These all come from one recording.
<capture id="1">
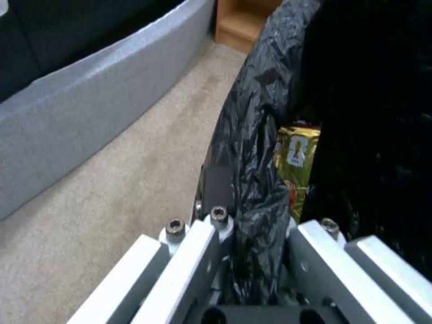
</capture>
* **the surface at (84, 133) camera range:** 53.9 cm
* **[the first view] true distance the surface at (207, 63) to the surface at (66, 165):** 57.1 cm
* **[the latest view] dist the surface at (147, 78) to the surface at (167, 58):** 8.6 cm
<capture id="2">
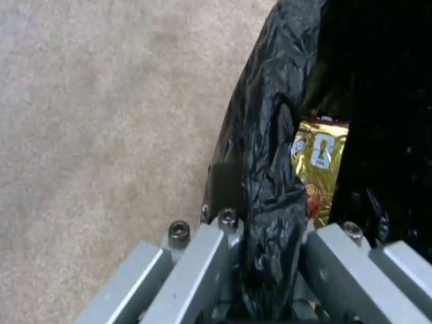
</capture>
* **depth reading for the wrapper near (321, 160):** 23.9 cm
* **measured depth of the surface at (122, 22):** 35.4 cm
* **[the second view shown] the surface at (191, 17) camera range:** 38.7 cm
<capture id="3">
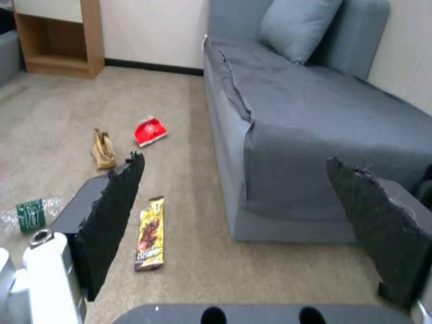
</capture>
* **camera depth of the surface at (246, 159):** 51.4 cm
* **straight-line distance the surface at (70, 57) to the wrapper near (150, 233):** 147.1 cm
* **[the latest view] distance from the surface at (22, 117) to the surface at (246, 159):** 115.5 cm
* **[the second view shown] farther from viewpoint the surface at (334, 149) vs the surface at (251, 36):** the surface at (251, 36)
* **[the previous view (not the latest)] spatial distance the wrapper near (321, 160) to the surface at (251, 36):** 23.7 cm
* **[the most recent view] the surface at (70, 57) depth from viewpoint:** 158.4 cm
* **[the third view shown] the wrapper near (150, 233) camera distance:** 65.7 cm
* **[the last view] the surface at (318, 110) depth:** 65.6 cm
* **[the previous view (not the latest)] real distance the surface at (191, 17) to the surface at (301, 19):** 29.6 cm
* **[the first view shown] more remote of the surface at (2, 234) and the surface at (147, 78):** the surface at (147, 78)
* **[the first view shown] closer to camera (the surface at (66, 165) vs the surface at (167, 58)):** the surface at (66, 165)
